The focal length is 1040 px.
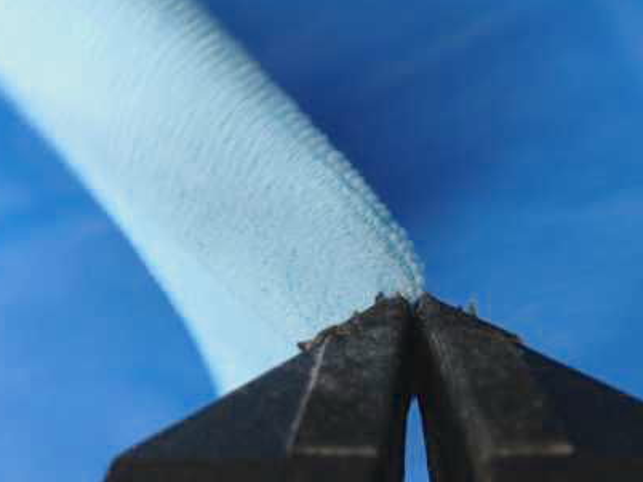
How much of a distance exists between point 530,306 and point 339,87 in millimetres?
93

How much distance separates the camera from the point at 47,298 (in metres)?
0.321

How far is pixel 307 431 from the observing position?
0.095m

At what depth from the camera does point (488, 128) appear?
0.330 m

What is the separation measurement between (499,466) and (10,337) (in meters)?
0.258

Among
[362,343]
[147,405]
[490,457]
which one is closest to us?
[490,457]

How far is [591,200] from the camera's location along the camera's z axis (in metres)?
0.322

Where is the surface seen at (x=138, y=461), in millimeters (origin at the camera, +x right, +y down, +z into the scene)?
(-15, 18, 87)

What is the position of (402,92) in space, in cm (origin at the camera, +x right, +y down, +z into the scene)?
(2.6, -4.8, 33.5)

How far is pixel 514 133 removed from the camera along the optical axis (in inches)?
12.95

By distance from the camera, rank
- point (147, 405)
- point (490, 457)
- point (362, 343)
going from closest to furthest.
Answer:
point (490, 457), point (362, 343), point (147, 405)

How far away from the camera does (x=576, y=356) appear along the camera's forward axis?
31.2cm

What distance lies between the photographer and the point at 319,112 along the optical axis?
13.20 inches

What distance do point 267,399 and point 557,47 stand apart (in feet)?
0.837

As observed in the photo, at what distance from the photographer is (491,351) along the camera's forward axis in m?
0.119

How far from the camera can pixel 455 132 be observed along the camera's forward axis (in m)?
0.331

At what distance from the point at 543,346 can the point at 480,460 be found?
227 mm

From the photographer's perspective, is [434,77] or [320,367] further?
[434,77]

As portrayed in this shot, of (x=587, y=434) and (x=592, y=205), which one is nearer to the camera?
(x=587, y=434)

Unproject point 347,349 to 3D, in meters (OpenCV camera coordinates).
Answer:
(0.003, 0.013, 0.122)

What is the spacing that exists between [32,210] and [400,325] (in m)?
0.215

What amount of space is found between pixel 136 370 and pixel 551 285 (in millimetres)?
129

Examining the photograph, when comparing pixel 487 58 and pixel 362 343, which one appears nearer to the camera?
pixel 362 343
